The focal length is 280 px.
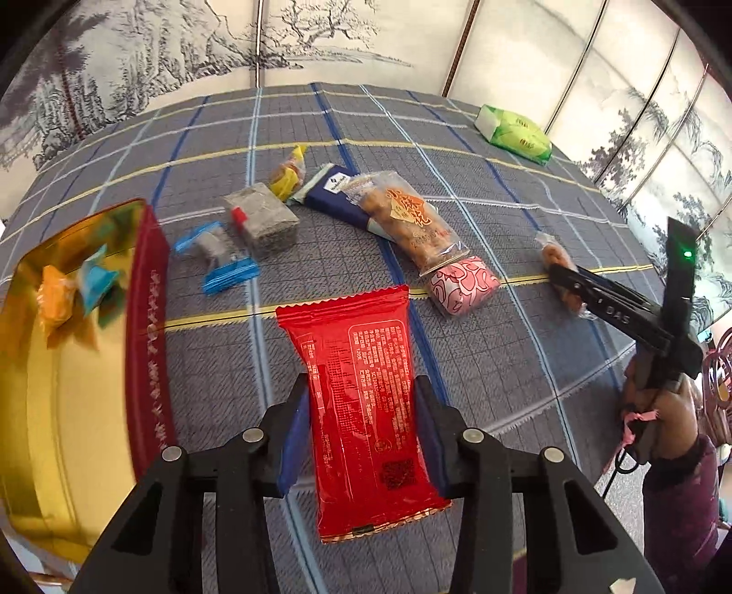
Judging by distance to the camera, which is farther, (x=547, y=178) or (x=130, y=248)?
(x=547, y=178)

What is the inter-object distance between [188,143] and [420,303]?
0.350 m

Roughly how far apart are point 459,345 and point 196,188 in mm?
278

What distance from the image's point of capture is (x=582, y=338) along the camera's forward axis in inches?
8.47

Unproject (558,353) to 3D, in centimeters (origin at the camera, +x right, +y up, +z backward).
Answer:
(16.8, -3.7, -20.1)

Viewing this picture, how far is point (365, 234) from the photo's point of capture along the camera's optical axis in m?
0.224

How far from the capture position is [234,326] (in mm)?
167

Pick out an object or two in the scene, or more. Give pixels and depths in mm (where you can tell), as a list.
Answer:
- blue wrapped sweet (99, 283)
- open red coffee tin (147, 329): 126 mm
- grey block (263, 220): 180 mm
- blue-ended clear wrapper (215, 256)
- dark blue packet (334, 194): 221 mm
- red foil snack packet (362, 393): 110 mm

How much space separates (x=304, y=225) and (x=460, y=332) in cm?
14.7

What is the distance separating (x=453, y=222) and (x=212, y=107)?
43.8 cm

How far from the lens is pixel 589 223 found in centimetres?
34.4

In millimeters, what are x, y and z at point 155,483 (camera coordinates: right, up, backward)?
(-56, -47, -49)

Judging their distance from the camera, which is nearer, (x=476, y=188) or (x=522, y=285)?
(x=522, y=285)

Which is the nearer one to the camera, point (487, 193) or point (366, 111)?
point (487, 193)

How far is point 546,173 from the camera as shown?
39.4cm

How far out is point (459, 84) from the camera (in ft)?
1.831

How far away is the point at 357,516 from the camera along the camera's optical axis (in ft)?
0.311

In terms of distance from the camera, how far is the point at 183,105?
339mm
